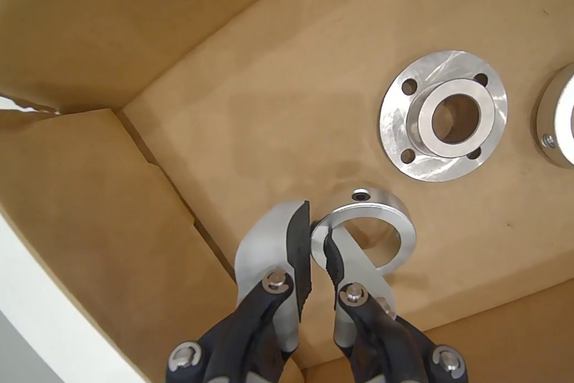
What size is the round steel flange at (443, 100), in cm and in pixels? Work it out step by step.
True size ≈ 5.5 cm
Endpoints: (443, 51), (443, 180)
Size in pixels = 180 - 51 = 129 px
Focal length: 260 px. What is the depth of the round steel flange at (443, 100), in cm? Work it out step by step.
Depth = focal length × true size / size in pixels = 260 × 5.5 / 129 = 11.1 cm
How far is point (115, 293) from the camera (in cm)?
10.9
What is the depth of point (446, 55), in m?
0.107
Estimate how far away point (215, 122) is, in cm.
13.4
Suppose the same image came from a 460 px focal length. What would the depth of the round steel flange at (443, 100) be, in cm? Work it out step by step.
Depth = focal length × true size / size in pixels = 460 × 5.5 / 129 = 19.6 cm
